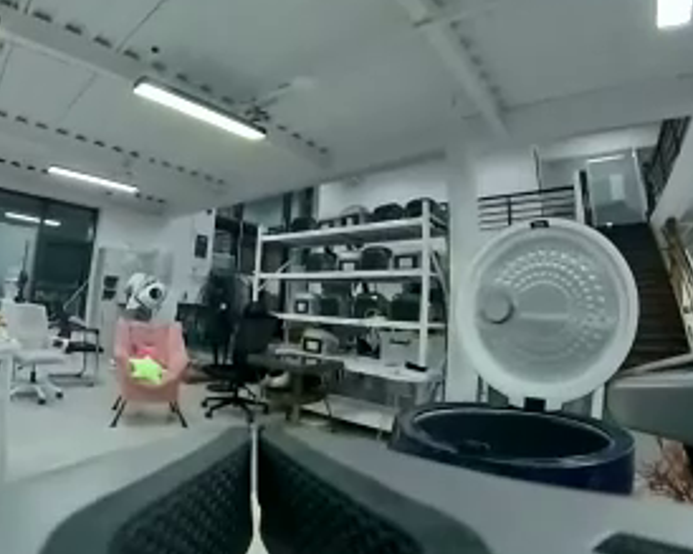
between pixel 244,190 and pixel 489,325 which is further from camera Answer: The more distant is pixel 244,190.
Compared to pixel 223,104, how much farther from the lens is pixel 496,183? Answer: Something like 5.12 m.
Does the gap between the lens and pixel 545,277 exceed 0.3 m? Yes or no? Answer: yes
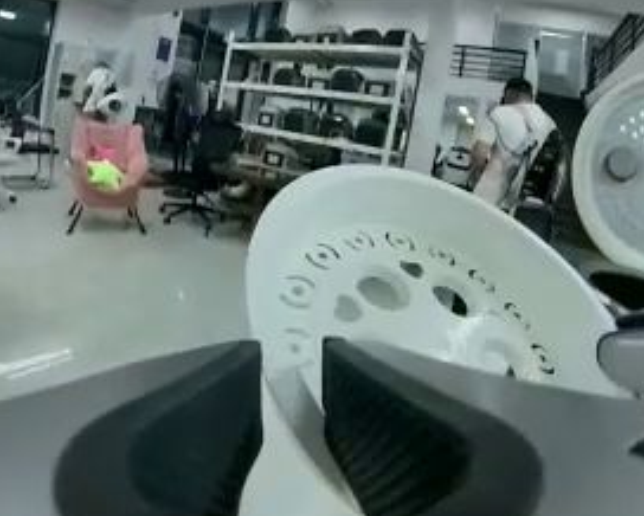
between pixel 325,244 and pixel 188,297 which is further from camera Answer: The more distant is pixel 188,297.
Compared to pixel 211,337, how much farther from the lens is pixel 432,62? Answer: Something like 1.03 m.
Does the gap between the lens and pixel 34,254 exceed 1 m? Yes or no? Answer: yes
